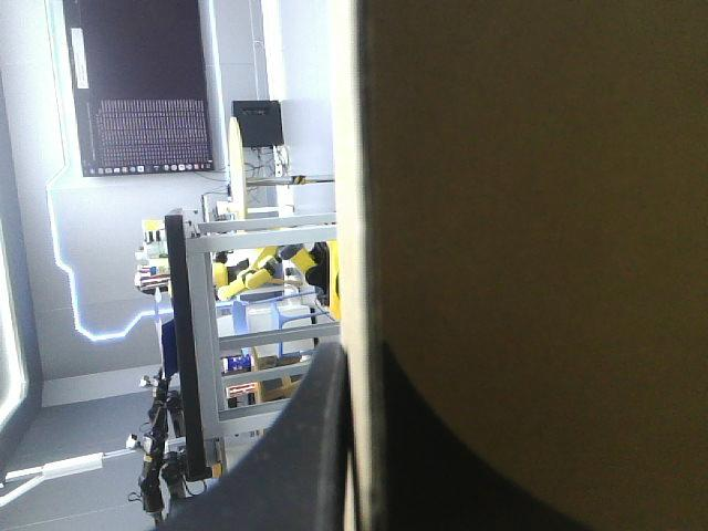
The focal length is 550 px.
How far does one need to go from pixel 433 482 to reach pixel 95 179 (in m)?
6.662

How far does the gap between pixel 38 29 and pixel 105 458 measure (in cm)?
506.8

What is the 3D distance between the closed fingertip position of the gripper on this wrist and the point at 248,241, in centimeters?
175.7

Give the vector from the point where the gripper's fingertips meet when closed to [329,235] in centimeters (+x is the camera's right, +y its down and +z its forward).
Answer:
(-7.7, -4.3, 184.9)

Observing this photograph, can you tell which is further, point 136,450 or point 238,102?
point 238,102

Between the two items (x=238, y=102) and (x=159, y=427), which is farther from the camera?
(x=238, y=102)

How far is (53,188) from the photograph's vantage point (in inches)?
233.69

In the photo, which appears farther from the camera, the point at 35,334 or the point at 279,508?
the point at 35,334

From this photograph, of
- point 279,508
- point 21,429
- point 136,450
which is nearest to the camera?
point 279,508

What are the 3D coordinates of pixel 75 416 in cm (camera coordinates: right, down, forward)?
(-292.4, 190.6, 590.3)

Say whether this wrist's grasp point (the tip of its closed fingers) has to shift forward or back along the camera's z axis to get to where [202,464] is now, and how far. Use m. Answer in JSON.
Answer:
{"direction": "forward", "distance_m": 1.681}

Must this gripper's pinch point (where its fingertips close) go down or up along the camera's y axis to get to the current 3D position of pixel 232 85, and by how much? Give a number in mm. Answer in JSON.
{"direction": "up", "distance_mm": 1825}

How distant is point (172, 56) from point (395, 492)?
676.5 cm

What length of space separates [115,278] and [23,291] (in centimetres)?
89.5

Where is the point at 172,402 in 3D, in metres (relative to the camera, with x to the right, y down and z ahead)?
(-0.769, 0.711, 2.384)

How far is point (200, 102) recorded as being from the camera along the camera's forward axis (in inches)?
249.80

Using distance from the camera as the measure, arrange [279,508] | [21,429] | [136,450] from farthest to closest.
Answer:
[21,429]
[136,450]
[279,508]

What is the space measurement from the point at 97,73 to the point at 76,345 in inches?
119.14

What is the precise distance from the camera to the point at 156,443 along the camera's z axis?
2.017m

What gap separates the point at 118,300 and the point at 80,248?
72.1 cm

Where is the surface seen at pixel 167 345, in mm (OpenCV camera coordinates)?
(-743, 439, 2242)

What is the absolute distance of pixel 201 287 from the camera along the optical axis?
1.784m

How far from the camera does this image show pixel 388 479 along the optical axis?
0.070 meters

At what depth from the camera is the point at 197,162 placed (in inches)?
251.64

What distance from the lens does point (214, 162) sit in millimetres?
6453

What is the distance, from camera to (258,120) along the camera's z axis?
6.350 m

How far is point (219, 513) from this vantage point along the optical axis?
0.200ft
